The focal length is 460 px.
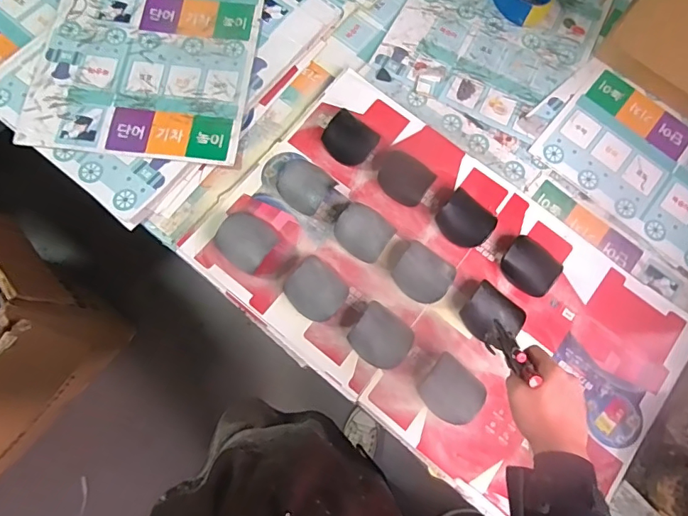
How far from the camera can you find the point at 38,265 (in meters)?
1.155

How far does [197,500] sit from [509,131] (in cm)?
78.2

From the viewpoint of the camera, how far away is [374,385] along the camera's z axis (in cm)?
75.5

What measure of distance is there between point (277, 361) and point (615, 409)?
112.8 centimetres

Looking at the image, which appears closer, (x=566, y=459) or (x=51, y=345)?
(x=566, y=459)

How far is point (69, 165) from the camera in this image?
0.837m

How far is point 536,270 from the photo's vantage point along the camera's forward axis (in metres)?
0.764

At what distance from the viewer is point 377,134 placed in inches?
32.38

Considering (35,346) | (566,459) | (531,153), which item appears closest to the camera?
(566,459)

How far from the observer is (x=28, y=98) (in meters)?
0.860

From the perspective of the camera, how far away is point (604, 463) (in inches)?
28.70

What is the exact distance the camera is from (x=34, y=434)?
1.357 m

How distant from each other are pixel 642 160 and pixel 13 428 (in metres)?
1.408

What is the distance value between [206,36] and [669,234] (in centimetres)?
97.1

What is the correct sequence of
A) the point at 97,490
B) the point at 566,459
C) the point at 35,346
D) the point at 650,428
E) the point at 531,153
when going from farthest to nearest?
the point at 97,490 → the point at 35,346 → the point at 531,153 → the point at 650,428 → the point at 566,459

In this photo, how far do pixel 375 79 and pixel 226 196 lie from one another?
368mm

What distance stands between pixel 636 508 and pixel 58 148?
1121mm

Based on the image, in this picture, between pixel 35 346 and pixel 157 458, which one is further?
pixel 157 458

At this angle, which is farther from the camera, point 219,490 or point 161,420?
point 161,420

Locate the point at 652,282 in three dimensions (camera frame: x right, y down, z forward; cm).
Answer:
(56.1, 4.3, 81.4)

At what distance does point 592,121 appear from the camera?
0.891m

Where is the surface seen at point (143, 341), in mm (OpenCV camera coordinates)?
(-654, 268, 1584)

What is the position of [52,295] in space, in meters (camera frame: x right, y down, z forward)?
(-0.698, 0.086, 1.161)
